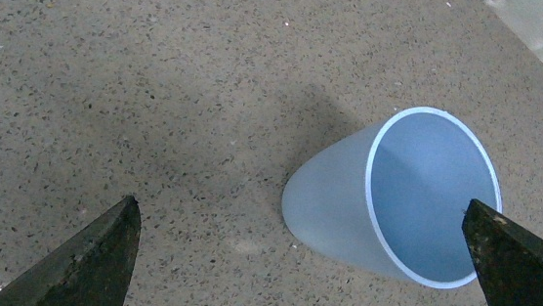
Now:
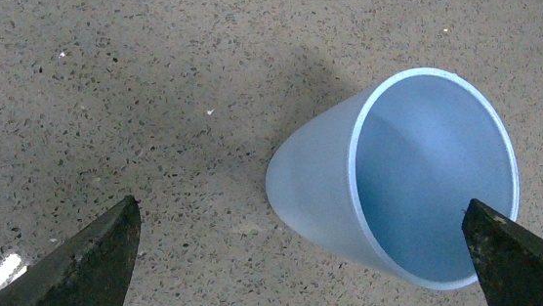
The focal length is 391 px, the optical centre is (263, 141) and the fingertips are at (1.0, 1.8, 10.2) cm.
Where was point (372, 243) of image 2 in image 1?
[386, 251]
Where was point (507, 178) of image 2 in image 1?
[492, 200]
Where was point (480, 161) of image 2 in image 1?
[469, 185]
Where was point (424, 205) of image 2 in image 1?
[424, 222]
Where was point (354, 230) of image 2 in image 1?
[370, 241]
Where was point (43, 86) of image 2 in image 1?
[92, 120]
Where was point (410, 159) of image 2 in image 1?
[410, 183]
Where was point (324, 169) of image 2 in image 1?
[342, 189]
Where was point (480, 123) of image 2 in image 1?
[468, 153]
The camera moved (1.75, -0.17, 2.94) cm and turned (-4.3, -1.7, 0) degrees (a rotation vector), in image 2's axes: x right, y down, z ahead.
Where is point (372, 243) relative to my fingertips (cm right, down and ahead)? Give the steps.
Match in image 1: (386, 251)
Lens distortion: small
With the camera's turn undone = (386, 251) rotated by (4.3, 1.7, 0) degrees = (397, 221)
Parallax in x = 397 − 372 = 25 px
Pixels from centre = 397 − 263 = 134 px
Depth = (focal length × move right − pixels from centre × move ahead) / parallax = (391 × 1.75 − 134 × 2.94) / 25 = (684.25 − 393.96) / 25 = 290.29 / 25 = 11.6 cm
Right of the camera = (x − centre x) × depth / focal length = (372 − 263) × 11.6 / 391 = 3.2 cm
Down from the camera = (y − centre y) × depth / focal length = (243 − 141) × 11.6 / 391 = 3.0 cm
From the fingertips = (right, down, depth) − fingertips = (3.2, 3.0, 11.6) − (1.0, 1.8, 10.2) = (2.2, 1.2, 1.4) cm
Is that point where the fingertips would close? maybe
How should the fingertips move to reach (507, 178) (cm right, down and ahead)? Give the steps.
Match in image 1: (492, 200)
Lens distortion: small
With the camera's turn undone = (492, 200) rotated by (4.3, 1.7, 0) degrees = (506, 171)
Parallax in y = 171 − 178 = -7 px, too small to triangulate
Depth by eye ≈ 15.1 cm
Right of the camera = (x − centre x) × depth / focal length = (507 − 263) × 15.1 / 391 = 9.4 cm
Down from the camera = (y − centre y) × depth / focal length = (178 − 141) × 15.1 / 391 = 1.4 cm
From the fingertips = (right, down, depth) − fingertips = (9.4, 1.4, 15.1) − (1.0, 1.8, 10.2) = (8.4, -0.4, 4.9) cm
Is that point where the fingertips would close? no
